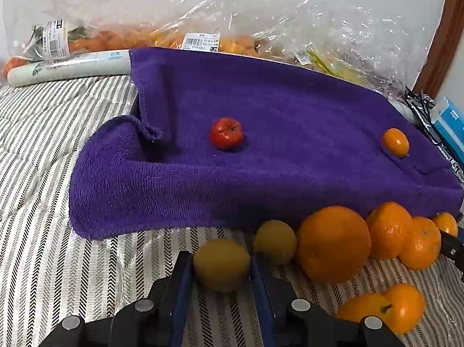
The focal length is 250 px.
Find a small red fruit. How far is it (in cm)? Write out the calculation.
Location: (226, 133)
Edges: (210, 139), (242, 128)
Span in the image = √((242 − 210)² + (139 − 128)²) = 34 px
Real span ≈ 2.5 cm
Depth = focal length × real span / span in the image = 250 × 2.5 / 34 = 18.4 cm
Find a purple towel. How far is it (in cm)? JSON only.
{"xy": [285, 144], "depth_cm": 20.3}
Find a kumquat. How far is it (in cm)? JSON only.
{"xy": [395, 142], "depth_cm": 21.9}
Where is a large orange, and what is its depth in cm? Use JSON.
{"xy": [334, 243], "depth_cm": 10.8}
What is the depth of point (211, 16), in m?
0.295
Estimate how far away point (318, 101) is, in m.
0.281
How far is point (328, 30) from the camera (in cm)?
30.8
